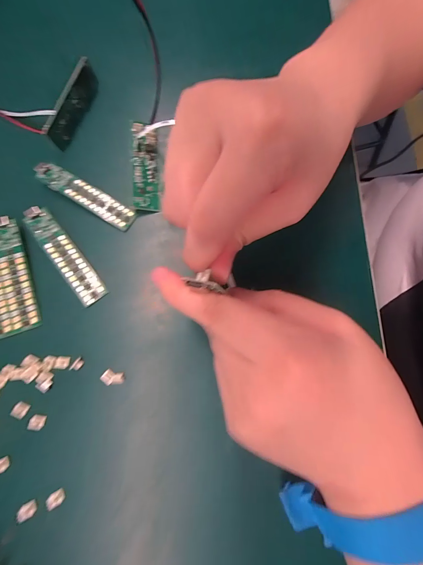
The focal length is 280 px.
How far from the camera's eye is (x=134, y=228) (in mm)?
219

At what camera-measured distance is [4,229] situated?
20.8 cm

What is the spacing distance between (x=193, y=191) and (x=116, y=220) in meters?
0.127

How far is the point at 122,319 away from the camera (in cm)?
19.9

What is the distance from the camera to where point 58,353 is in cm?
19.5

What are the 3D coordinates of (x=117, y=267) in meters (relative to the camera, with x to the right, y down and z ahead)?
(-0.071, -0.011, 0.210)

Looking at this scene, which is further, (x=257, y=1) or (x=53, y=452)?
(x=257, y=1)

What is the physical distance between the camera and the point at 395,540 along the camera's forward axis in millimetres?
119

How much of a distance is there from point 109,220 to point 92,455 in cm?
16.4

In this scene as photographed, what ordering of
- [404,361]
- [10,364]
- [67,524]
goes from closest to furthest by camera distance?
[67,524] → [10,364] → [404,361]

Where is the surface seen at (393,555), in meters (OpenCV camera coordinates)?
(0.075, 0.112, 0.115)

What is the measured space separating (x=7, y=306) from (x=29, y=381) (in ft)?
0.182

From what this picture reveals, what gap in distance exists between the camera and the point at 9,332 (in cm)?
19.5

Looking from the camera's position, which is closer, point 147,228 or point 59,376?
point 59,376

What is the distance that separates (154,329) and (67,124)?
0.191 m

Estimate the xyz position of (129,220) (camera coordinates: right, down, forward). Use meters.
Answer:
(-0.065, -0.049, 0.220)

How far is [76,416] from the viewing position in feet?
0.604

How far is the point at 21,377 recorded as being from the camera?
18.8cm

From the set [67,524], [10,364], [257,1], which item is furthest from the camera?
[257,1]

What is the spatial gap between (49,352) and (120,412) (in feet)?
0.216

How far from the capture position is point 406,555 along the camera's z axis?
113 millimetres

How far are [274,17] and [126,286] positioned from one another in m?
0.445
